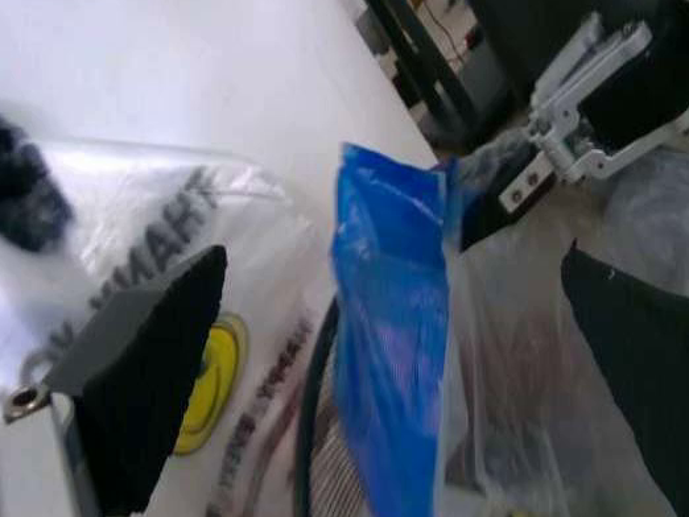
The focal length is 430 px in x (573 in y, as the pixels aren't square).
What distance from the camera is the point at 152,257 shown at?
0.38 m

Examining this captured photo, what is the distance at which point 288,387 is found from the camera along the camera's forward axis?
42.3 centimetres

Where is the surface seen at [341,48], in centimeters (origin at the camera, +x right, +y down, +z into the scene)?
(-0.4, -24.4, 66.7)

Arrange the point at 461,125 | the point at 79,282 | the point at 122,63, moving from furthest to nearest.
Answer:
the point at 461,125, the point at 122,63, the point at 79,282

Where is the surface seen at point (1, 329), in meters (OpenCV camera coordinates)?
(-0.231, 0.036, 0.294)

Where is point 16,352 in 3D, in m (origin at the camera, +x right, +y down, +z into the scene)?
(-0.218, 0.047, 0.289)

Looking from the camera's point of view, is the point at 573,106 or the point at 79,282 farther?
the point at 79,282

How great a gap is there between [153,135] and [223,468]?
0.837 feet

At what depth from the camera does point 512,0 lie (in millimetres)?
685

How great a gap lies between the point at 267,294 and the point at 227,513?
5.88 inches

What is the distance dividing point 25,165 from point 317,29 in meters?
0.42

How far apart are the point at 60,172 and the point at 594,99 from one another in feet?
1.27

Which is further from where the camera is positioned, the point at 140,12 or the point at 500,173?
the point at 140,12

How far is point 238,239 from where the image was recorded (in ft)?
1.35

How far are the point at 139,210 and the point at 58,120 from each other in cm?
9.5

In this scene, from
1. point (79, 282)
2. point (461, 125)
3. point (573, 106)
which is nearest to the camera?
point (573, 106)

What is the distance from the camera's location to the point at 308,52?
2.019 feet

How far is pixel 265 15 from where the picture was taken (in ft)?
1.90

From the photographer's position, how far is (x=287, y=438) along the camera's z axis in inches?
16.45

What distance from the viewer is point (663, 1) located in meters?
0.17

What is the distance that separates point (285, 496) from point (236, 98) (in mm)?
338

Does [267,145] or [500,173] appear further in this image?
[267,145]

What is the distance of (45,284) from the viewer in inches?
12.94
